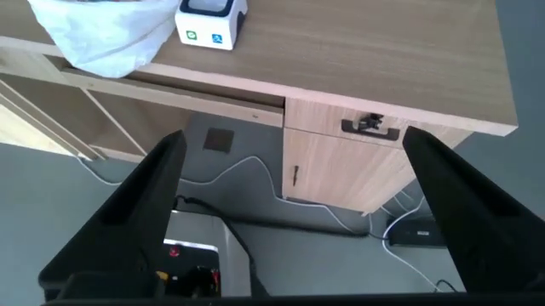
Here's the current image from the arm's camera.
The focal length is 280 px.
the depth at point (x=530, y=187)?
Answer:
44.6 inches
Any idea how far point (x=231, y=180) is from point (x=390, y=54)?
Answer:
31.5 inches
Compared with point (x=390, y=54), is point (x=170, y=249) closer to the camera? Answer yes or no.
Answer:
no
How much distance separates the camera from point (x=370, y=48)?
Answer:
19.2 inches
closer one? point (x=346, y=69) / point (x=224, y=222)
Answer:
point (x=346, y=69)
